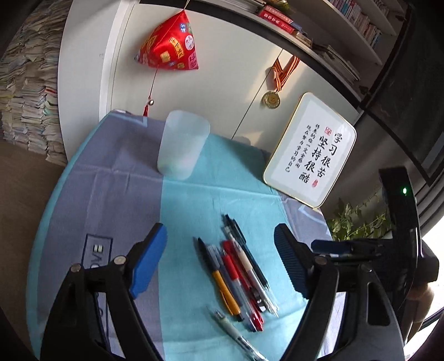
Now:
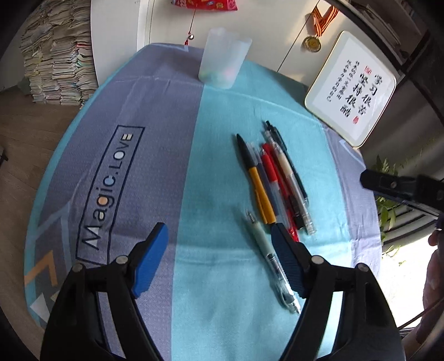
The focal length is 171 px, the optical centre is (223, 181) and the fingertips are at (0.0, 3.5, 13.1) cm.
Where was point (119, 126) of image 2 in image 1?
[88, 235]
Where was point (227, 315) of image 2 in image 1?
out of view
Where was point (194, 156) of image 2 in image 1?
[162, 266]
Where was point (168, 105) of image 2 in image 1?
[130, 208]
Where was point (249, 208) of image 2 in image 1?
[216, 307]
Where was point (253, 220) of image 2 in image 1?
[221, 316]
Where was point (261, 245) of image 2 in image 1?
[230, 332]
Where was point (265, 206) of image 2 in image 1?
[230, 302]
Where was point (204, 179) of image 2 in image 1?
[174, 288]
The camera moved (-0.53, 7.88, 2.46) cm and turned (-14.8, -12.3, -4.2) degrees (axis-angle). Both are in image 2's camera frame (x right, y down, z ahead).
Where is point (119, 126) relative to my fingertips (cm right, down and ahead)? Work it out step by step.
Same point in image 1: (88, 235)
Lens distortion: too large to triangulate
Estimated depth ~ 17.7 cm
Right of the camera ~ -13.0 cm
Down from the camera ~ -6.8 cm
From the fingertips = (right, down, depth) - fingertips = (-13.0, -6.8, 17.7) - (0.0, 3.5, 13.1) = (-13.0, -10.3, 4.6) cm
Between the fingers? no
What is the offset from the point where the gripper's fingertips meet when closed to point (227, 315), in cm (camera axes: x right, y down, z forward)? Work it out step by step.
Same point in image 1: out of view, so can't triangulate
Estimated depth ~ 12.5 cm
Right of the camera ~ 0.4 cm
Down from the camera ~ 12.8 cm
From the fingertips = (right, down, depth) - fingertips = (0.4, 12.8, 12.5) - (0.0, 3.5, 13.1) = (0.4, 9.3, -0.6) cm
Between the fingers? no
